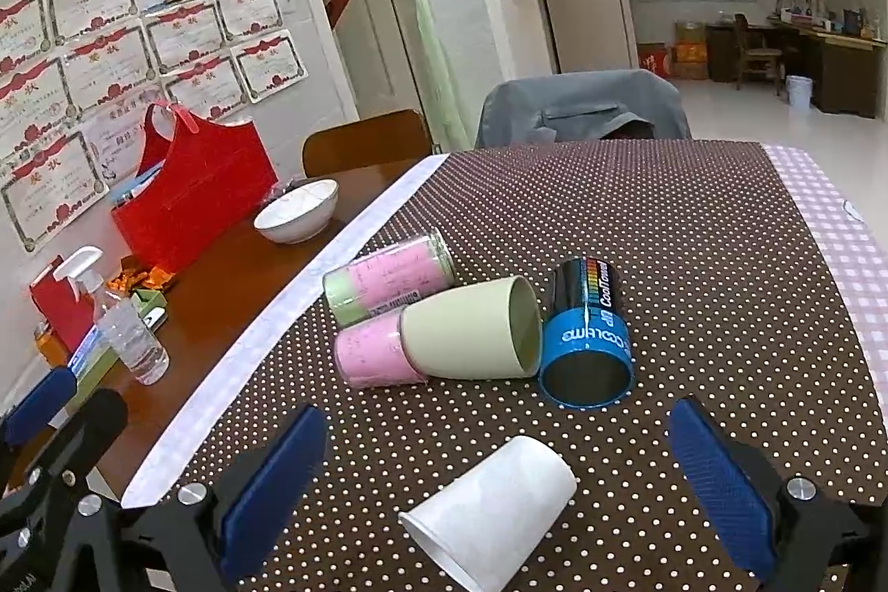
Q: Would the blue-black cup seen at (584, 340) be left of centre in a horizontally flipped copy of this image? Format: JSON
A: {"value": "yes"}
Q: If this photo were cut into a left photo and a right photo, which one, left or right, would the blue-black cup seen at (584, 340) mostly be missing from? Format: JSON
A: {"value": "left"}
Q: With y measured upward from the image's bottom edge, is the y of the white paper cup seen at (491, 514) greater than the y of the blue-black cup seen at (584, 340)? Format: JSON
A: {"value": "no"}
